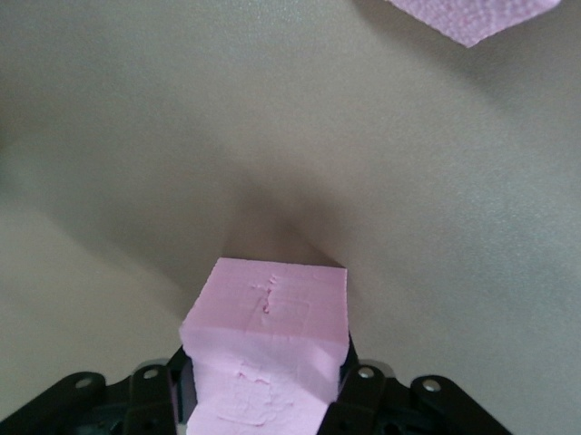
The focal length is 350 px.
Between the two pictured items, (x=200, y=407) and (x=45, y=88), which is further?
(x=45, y=88)

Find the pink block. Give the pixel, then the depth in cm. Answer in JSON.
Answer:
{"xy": [268, 349], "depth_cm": 12.4}

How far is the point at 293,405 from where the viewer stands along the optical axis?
0.131 meters

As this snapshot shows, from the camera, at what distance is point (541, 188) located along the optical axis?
0.148 m

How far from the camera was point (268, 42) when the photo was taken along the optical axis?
0.471ft

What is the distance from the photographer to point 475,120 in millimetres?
142

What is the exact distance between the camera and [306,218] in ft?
0.547

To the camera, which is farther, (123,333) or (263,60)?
(123,333)

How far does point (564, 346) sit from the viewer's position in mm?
170

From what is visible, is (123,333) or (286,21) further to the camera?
(123,333)

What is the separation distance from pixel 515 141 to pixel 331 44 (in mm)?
85

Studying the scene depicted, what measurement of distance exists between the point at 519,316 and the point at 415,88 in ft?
0.392

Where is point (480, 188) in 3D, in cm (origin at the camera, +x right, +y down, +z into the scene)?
(8.1, -1.4, 15.1)

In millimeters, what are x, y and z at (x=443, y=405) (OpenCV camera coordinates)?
(42, 51, 97)

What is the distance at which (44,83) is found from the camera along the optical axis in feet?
0.535

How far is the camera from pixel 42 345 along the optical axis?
219mm

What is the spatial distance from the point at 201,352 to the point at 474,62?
0.151m

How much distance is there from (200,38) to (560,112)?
14.9cm
